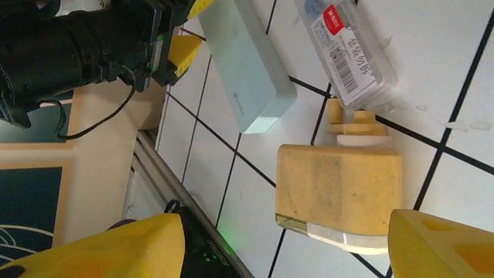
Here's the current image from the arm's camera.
Query: In the camera's view, should the gripper head right or left to get from the pale teal block at (246, 61) to the tan-yellow blocks at (341, 191)?
Result: right
Query: Which way should the camera pan to push the tan-yellow blocks at (341, 191) out of the frame as quickly as possible: left or right?
Result: left
Query: Left or right: which direction should I push the translucent pencil case at (344, 36) to widen its gap from the photo's centre line?
Result: right
Query: If a horizontal line swept up the image from its bottom edge, which would it touch first, the pale teal block at (246, 61) or the tan-yellow blocks at (341, 191)?
Result: the tan-yellow blocks
